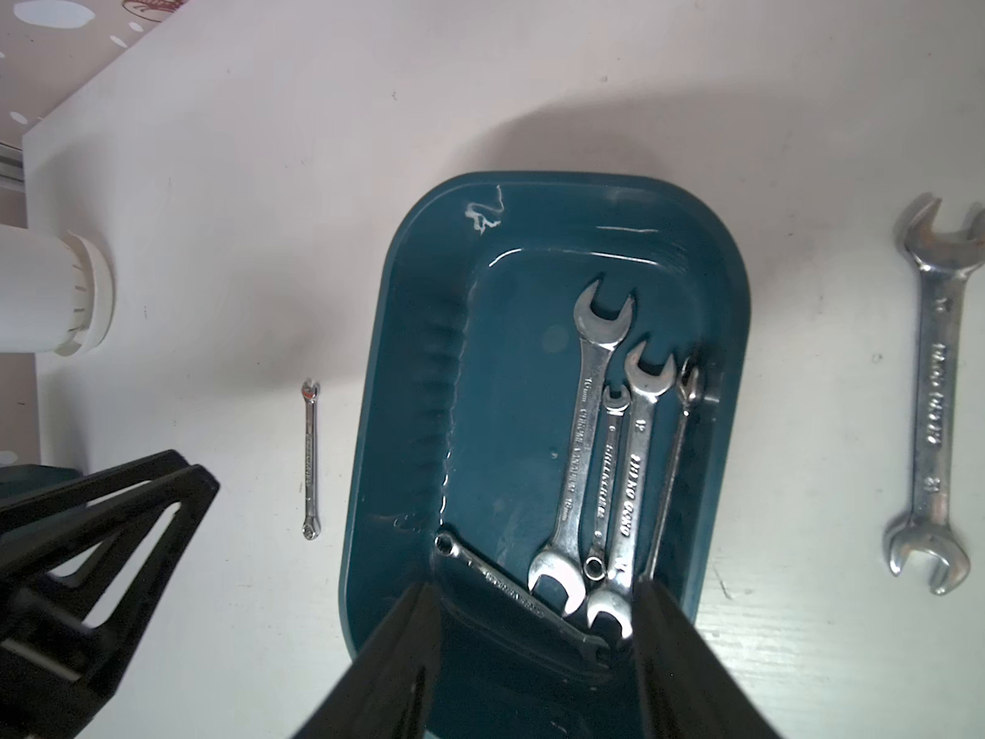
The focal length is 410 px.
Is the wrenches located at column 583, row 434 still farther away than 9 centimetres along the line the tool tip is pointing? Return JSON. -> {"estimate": true}
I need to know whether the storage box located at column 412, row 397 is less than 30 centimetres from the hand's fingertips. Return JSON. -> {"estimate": true}
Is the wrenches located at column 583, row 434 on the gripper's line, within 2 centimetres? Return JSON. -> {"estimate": false}
